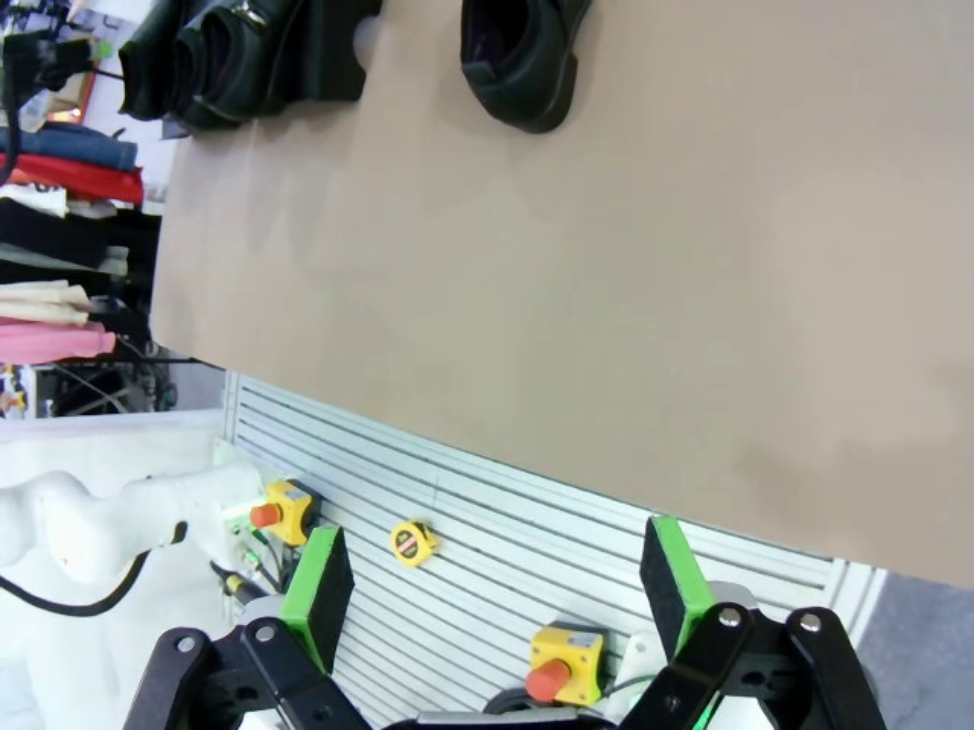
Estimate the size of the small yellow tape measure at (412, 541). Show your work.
Physical size ≈ 5.6 cm
Edge pixels: (403, 522), (422, 560)
Size in pixels = √((422 - 403)² + (560 - 522)²) = 42 px
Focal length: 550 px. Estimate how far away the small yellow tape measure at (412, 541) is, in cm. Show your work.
Depth = focal length × physical size / size in pixels = 550 × 5.6 / 42 = 73.3 cm
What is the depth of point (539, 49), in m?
0.37
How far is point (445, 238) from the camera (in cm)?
51.0
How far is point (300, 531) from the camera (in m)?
0.80
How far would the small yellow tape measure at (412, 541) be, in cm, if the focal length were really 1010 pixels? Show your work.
Depth = focal length × physical size / size in pixels = 1010 × 5.6 / 42 = 134.7 cm
